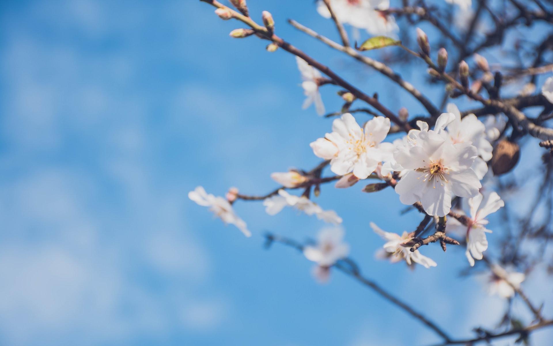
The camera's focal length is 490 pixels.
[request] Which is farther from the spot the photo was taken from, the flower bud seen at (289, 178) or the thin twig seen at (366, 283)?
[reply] the thin twig
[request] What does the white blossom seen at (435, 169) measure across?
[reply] 40 millimeters
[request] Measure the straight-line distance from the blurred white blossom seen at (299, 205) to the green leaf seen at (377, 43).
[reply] 97 millimeters
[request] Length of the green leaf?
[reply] 22 millimeters
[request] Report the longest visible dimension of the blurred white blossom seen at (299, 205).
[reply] 43 millimeters
